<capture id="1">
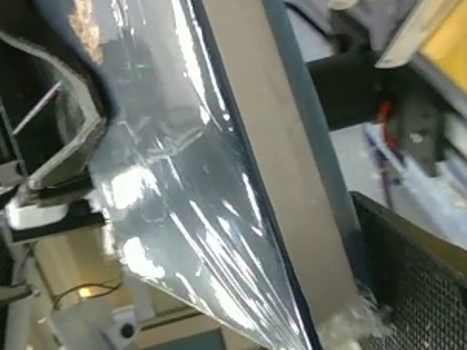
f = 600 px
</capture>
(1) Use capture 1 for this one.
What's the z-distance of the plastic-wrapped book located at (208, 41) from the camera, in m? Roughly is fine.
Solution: 0.11 meters
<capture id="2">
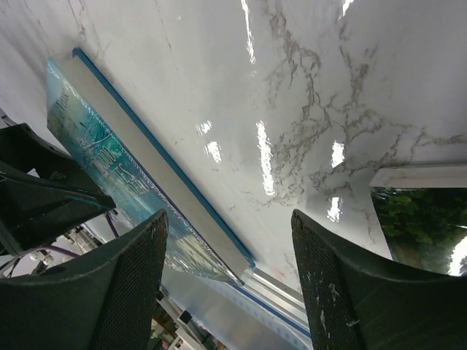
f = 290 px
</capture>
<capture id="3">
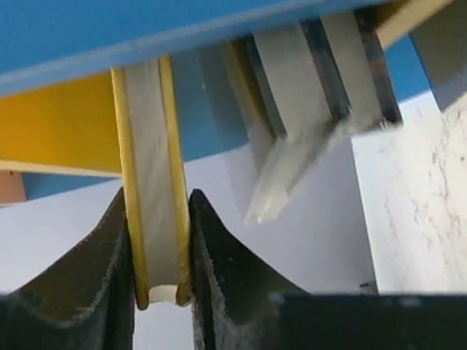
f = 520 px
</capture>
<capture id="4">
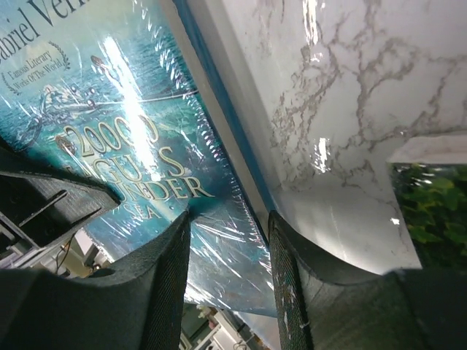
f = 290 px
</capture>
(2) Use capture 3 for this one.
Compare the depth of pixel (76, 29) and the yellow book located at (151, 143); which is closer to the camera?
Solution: pixel (76, 29)
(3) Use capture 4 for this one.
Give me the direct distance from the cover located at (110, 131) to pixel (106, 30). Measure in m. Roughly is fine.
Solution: 0.05 meters
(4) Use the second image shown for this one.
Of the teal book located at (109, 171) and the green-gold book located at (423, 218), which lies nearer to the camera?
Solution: the green-gold book
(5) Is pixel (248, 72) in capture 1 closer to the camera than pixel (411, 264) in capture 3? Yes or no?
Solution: yes
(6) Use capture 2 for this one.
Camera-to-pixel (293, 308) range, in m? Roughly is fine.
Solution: 0.26 meters
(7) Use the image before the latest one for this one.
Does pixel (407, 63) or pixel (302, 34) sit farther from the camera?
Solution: pixel (407, 63)
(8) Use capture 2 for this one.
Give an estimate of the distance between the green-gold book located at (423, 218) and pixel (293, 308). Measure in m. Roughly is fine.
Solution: 0.20 meters
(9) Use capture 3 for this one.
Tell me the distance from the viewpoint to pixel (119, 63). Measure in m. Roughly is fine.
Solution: 0.10 meters
